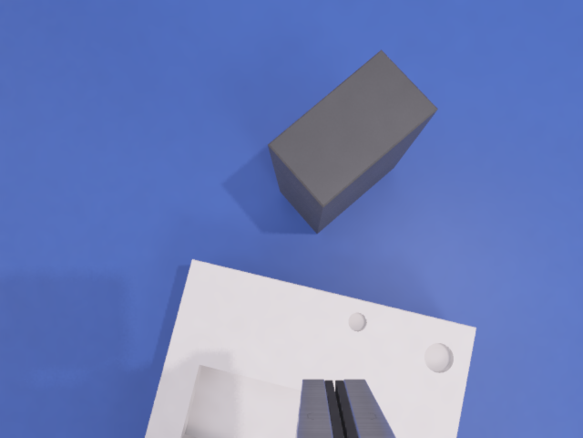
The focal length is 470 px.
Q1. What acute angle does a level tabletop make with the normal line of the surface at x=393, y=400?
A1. 90 degrees

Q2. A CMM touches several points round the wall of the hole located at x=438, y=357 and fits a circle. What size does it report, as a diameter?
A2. 0.6 inches

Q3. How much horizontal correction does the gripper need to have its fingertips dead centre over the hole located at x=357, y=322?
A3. 1.0 inches

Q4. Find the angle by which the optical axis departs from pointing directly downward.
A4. 8 degrees

